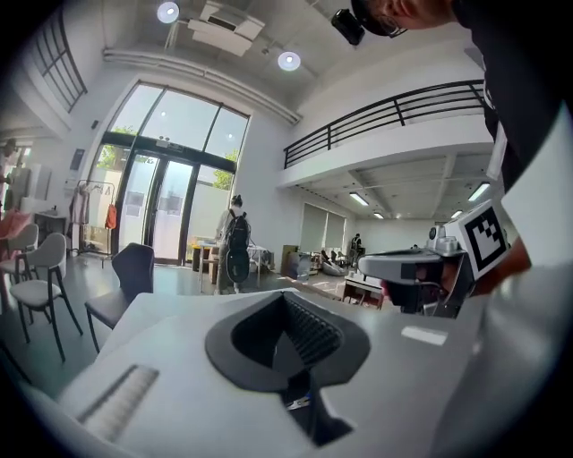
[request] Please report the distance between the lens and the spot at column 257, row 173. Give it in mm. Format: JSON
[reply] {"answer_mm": 3656}
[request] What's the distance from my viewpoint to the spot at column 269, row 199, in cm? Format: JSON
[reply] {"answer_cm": 394.7}
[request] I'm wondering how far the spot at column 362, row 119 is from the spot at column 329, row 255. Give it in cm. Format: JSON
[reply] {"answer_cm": 532.4}
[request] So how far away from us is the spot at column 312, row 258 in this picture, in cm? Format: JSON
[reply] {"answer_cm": 524.3}
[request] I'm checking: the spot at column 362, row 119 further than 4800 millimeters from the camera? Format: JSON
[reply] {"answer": false}
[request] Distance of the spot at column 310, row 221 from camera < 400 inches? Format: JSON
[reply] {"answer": true}
